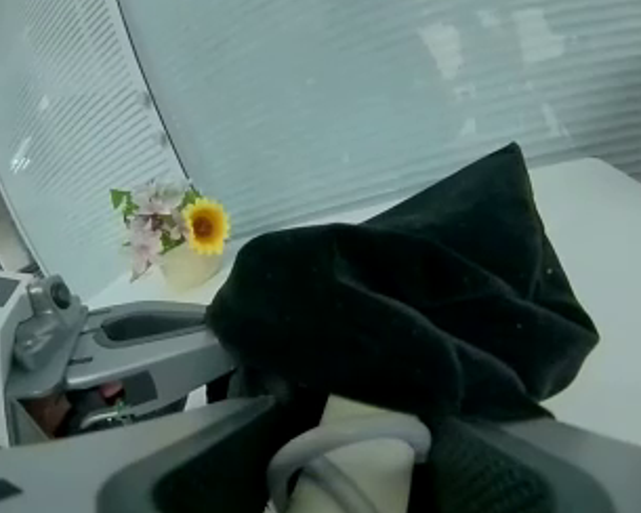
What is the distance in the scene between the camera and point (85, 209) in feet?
2.915

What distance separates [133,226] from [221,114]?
0.928ft

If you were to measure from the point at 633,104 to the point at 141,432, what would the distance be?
2.208 ft

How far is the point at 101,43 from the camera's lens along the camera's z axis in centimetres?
59.0

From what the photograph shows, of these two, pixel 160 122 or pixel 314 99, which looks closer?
pixel 314 99

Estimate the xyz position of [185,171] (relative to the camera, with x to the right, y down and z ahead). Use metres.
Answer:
(-0.309, -0.191, 0.689)

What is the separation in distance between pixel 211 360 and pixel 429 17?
0.540m

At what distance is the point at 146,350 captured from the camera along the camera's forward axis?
162 mm

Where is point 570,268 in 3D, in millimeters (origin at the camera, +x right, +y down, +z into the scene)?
(218, 12, 227)

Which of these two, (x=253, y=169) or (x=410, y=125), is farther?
(x=253, y=169)

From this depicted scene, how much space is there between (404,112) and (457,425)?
517 millimetres

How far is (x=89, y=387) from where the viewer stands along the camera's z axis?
142 mm

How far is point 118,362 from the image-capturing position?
0.150 m

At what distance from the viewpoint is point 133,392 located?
0.151 meters

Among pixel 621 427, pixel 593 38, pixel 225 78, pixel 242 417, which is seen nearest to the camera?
pixel 242 417

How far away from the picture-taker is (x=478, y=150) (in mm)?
477

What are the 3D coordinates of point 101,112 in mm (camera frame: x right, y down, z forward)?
(-559, -353, 685)

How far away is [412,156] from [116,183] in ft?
2.494

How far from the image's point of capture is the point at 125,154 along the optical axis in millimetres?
721

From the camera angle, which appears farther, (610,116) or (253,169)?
(253,169)

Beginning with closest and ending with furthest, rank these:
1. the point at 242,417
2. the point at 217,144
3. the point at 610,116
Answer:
the point at 242,417
the point at 610,116
the point at 217,144

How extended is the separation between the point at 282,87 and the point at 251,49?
9.4 cm

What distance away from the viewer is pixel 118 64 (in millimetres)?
602
